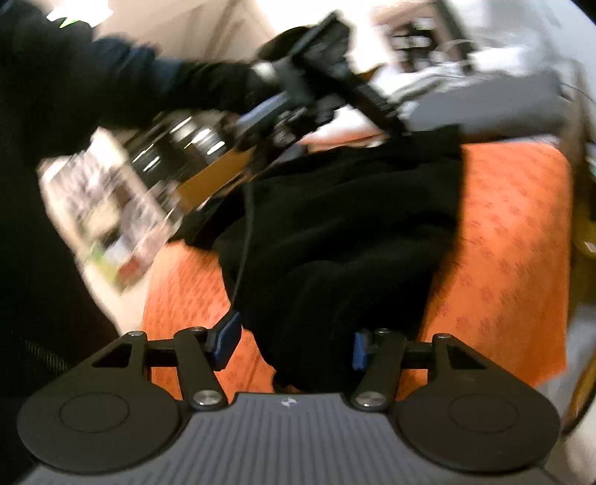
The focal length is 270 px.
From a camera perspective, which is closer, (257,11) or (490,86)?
(490,86)

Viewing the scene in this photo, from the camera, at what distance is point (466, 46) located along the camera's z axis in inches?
23.02

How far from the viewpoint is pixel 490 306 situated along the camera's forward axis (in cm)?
14.9

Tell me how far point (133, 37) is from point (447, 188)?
3.78m

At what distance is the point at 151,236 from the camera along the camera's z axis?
232.5 cm

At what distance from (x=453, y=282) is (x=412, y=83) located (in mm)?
450

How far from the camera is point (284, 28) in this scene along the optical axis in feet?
7.84

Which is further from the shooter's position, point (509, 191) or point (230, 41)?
point (230, 41)

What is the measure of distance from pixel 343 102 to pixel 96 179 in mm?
2831

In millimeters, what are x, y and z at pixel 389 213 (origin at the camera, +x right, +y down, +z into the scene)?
(77, -28, 204)

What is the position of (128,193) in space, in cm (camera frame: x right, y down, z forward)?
(-157.6, -55.3, 235.2)

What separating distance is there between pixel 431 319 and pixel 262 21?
3645 mm

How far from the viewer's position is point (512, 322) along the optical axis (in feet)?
0.42

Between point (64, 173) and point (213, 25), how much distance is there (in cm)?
293.1

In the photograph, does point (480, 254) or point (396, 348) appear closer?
point (396, 348)

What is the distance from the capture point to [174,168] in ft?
15.59

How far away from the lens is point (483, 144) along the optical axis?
0.29m

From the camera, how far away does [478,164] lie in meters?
0.27

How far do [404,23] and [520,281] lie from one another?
966 mm

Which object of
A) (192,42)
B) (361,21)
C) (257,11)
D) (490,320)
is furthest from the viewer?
(192,42)

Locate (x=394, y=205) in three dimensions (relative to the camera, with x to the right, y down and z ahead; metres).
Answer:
(0.082, -0.035, 0.206)

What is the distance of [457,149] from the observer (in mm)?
266

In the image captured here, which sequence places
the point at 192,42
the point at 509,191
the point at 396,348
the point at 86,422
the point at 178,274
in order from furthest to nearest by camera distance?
the point at 192,42 > the point at 178,274 > the point at 509,191 > the point at 396,348 > the point at 86,422
